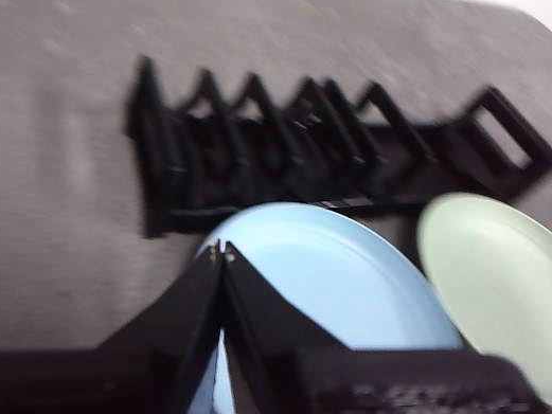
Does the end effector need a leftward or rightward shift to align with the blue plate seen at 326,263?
Right
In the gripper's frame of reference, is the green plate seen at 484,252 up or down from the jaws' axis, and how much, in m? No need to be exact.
0.17m down
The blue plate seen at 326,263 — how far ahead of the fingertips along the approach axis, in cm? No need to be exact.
23cm
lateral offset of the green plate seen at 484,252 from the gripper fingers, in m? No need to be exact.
0.24m right
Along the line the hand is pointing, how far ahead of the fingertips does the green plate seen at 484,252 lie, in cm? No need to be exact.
28cm
